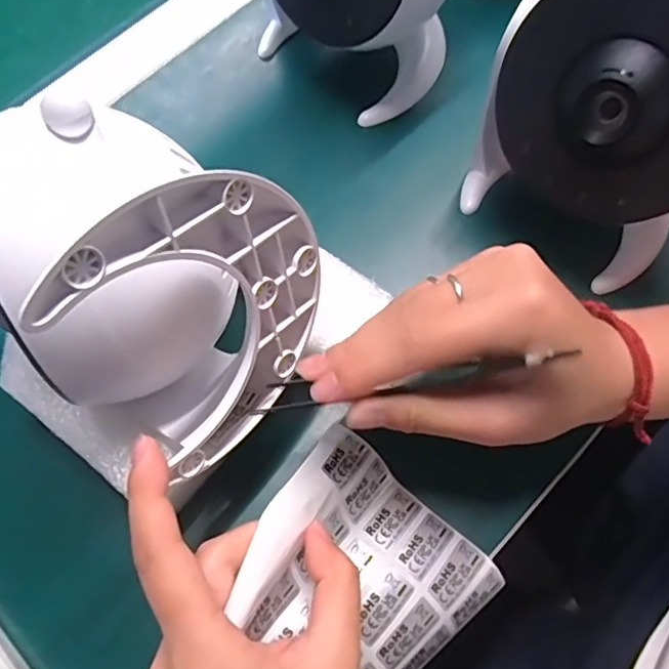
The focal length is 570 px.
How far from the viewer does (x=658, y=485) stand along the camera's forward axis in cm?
42.6

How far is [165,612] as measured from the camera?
18.0 cm

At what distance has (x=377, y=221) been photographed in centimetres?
33.9

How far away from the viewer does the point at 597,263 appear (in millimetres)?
312

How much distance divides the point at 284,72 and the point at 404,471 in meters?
0.266

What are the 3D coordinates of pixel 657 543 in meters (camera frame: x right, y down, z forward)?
(0.247, 0.160, 0.417)

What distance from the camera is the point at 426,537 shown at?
0.850 ft

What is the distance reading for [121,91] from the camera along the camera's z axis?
0.376 meters

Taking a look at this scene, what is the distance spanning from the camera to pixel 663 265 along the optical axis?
315 mm

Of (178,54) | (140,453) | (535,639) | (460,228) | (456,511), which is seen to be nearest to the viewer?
(140,453)

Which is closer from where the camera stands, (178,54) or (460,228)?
(460,228)

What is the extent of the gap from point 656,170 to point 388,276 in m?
0.140

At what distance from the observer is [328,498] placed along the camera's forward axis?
24.3cm

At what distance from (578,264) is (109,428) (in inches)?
10.14

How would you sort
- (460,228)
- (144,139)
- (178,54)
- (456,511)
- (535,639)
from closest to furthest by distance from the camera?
(144,139)
(456,511)
(460,228)
(178,54)
(535,639)

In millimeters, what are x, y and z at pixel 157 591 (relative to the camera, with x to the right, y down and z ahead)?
(-58, 84, 183)

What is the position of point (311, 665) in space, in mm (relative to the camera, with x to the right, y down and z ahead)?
(-8, 114, 189)

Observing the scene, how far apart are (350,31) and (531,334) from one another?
21.6cm

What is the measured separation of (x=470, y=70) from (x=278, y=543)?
12.60 inches

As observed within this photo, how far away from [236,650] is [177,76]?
0.350 m

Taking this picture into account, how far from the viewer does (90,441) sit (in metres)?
0.251

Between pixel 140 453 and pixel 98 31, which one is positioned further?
pixel 98 31

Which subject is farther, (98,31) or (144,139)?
(98,31)
